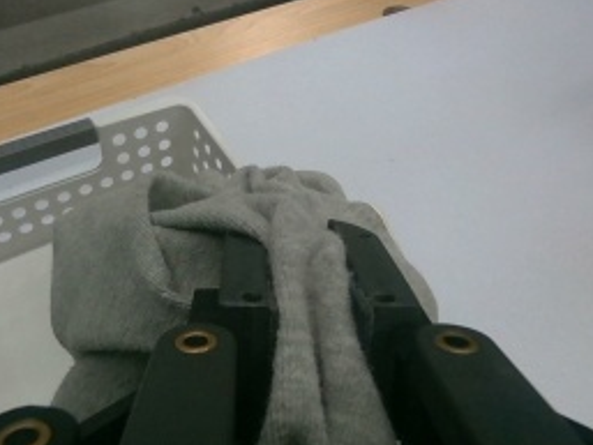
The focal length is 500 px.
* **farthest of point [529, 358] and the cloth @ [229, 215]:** point [529, 358]
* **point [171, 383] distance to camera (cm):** 6.2
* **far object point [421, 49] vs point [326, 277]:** point [421, 49]
